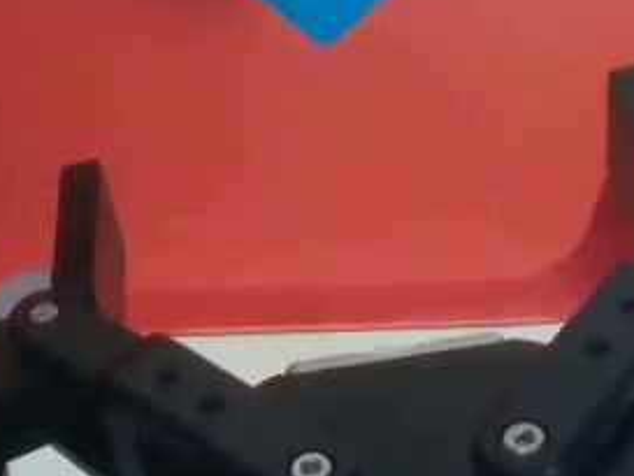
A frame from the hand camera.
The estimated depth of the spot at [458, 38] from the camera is 408 mm.
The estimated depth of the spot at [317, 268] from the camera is 448 mm.
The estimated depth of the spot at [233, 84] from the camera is 402 mm.
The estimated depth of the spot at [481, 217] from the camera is 448 mm.
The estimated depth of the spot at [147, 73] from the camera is 394 mm.
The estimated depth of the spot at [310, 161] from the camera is 423 mm.
